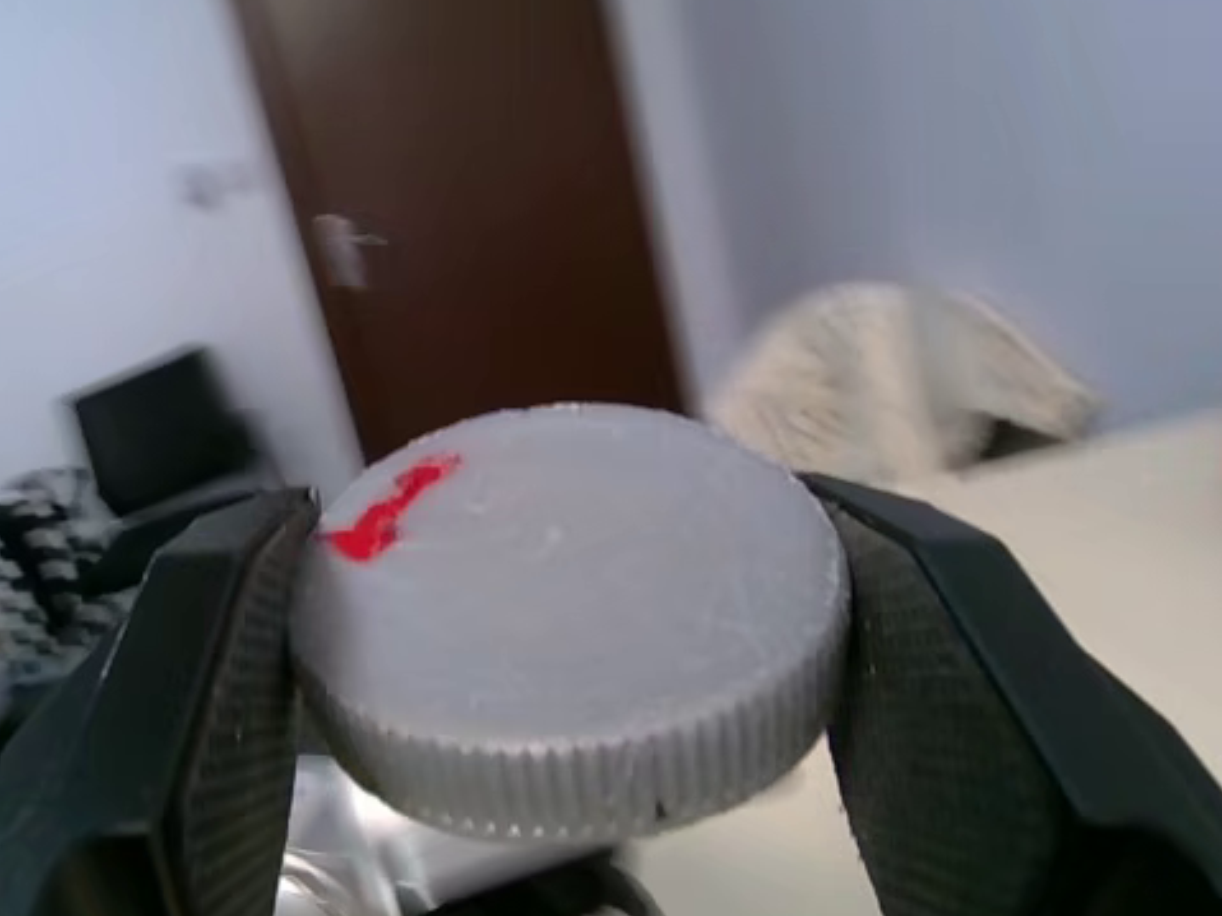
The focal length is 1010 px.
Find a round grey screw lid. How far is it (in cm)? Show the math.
Position in the image: (567, 616)
Endpoints: (298, 587), (841, 664)
Apparent span = √((841 - 298)² + (664 - 587)²) = 548 px
Physical span ≈ 4.8 cm
Depth = focal length × physical span / apparent span = 1010 × 4.8 / 548 = 8.8 cm
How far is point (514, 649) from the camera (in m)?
0.082
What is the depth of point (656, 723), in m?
0.074
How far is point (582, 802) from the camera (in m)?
0.075
